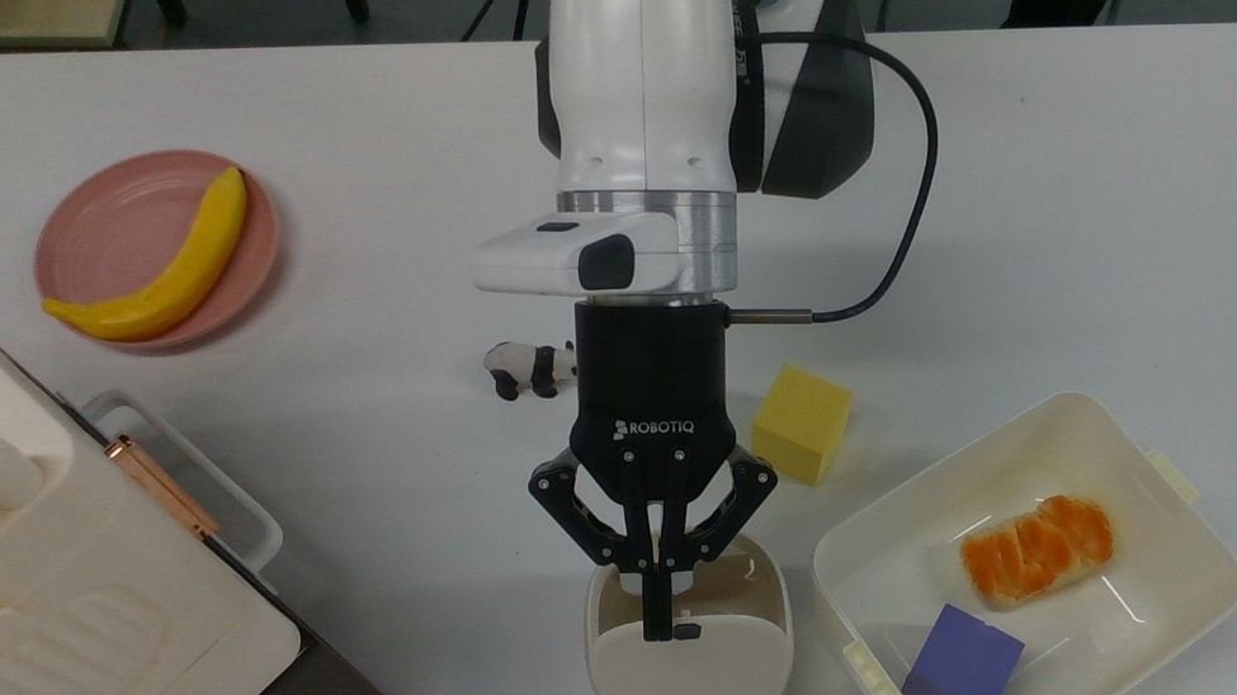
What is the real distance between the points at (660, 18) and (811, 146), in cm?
13.0
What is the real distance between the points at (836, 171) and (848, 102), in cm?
4.1
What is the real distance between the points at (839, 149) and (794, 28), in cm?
6.6
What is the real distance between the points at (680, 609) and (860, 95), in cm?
28.9
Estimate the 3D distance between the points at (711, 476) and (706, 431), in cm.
2.3
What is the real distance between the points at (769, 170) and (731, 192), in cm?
8.5
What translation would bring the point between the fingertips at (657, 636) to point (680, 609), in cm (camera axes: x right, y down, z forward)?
1.3, -1.5, -0.8
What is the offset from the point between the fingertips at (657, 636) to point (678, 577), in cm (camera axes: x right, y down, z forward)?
1.2, -3.2, -1.2
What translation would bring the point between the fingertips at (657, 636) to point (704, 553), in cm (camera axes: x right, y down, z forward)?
2.6, -4.5, -1.8
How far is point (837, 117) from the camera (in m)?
0.595
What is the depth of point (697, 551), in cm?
58.4
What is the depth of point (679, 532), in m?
0.574
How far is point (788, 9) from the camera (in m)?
0.604
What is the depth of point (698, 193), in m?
0.521
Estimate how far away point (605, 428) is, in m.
0.562
